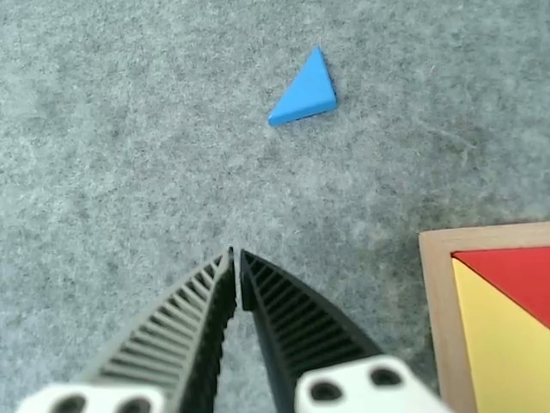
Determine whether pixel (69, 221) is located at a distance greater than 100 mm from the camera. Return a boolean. True
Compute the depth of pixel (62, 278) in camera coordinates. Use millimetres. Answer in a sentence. From the lens, pixel (62, 278) is about 189 mm away.
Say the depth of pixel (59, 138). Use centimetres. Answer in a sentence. In camera coordinates, pixel (59, 138) has a depth of 21 cm.
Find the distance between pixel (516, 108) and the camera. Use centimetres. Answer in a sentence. Pixel (516, 108) lies at roughly 16 cm from the camera.
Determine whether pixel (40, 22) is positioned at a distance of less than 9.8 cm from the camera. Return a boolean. False
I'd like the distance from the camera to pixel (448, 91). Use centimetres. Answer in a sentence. The estimated depth of pixel (448, 91) from the camera is 17 cm.
